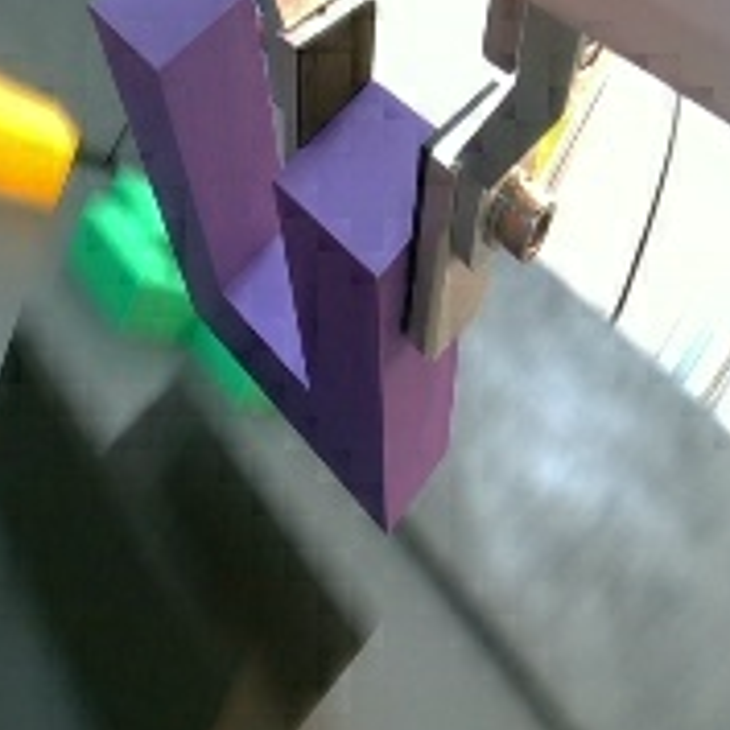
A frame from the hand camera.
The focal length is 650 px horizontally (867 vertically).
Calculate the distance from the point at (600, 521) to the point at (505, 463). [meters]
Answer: 0.061
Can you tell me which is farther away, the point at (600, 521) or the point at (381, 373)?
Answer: point at (600, 521)
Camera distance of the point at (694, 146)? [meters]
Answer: 0.527
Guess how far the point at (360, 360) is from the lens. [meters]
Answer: 0.143
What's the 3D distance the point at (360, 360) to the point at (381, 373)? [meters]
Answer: 0.005
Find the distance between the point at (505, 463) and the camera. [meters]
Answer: 0.410
